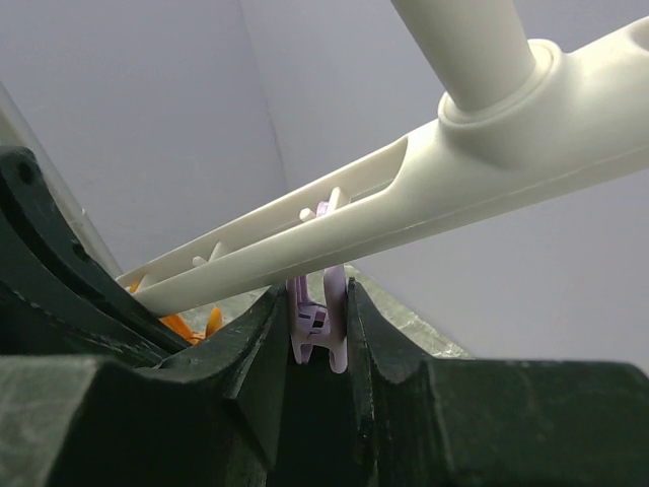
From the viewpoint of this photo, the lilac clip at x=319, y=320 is 14.0 centimetres away.
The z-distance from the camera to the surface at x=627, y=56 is 7.2 centimetres.
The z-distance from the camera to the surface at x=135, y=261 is 68.6 centimetres.
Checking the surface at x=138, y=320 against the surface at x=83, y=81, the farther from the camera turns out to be the surface at x=83, y=81.
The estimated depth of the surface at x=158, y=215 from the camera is 67.7 centimetres.
